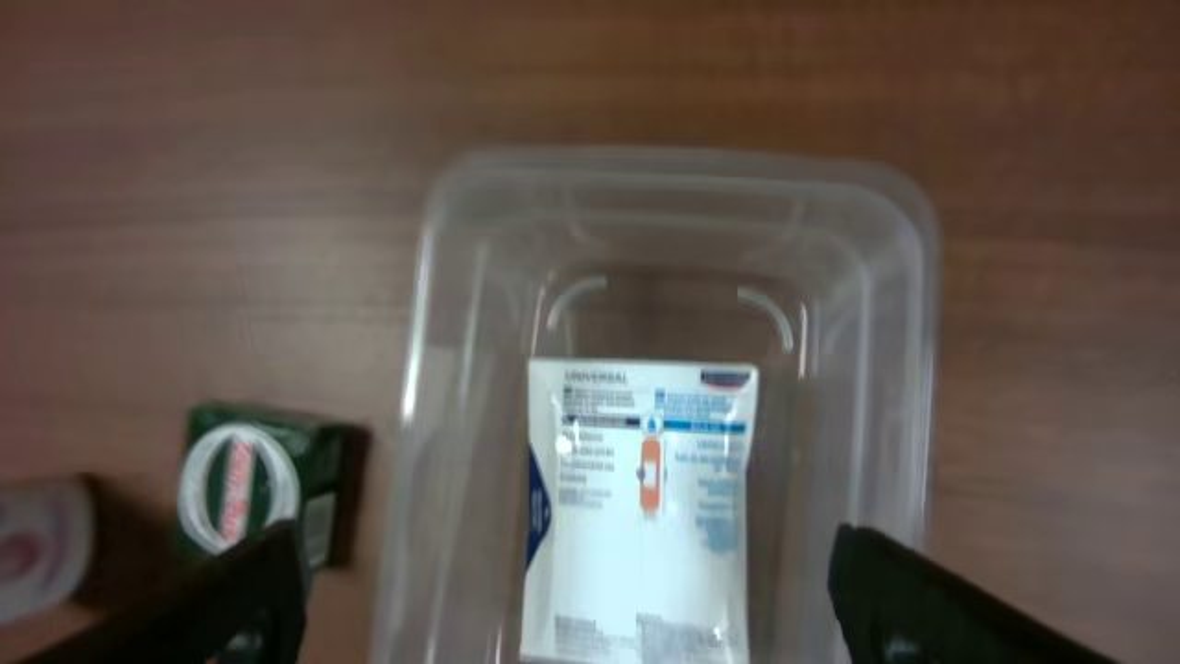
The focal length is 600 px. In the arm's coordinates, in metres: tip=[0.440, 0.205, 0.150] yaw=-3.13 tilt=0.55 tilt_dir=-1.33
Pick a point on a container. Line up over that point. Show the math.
Container: at (609, 251)
Spot straight below the gripper: (639, 454)
Error right in the image ~ -0.013 m
Error up in the image ~ 0.086 m
Image right, in the arm's axes = (cos(yaw), sin(yaw)) = (cos(-3.13), sin(-3.13)) = (-1.000, -0.012)
Image up, in the arm's axes = (-sin(yaw), cos(yaw)) = (0.012, -1.000)
Move = error right * image right + error up * image up = -0.013 * (-1.000, -0.012) + 0.086 * (0.012, -1.000) = (0.014, -0.086) m
New position = tip + move = (0.440, 0.205) + (0.014, -0.086) = (0.454, 0.119) m
Distance to move = sqrt(0.014**2 + (-0.086)**2) = 0.087 m
Lined up already (within 0.02 m)? 0.087 >= 0.02, so no
